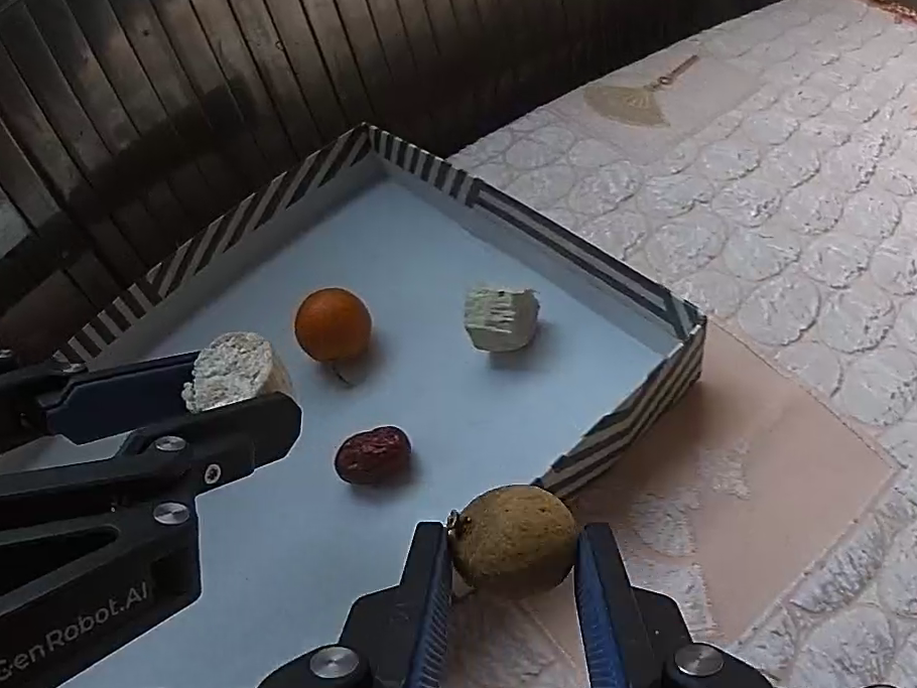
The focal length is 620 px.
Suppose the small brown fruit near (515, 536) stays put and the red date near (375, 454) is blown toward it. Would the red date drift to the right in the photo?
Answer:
yes
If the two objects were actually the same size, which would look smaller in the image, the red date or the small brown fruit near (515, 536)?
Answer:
the red date
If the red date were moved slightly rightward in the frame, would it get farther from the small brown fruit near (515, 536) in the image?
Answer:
no
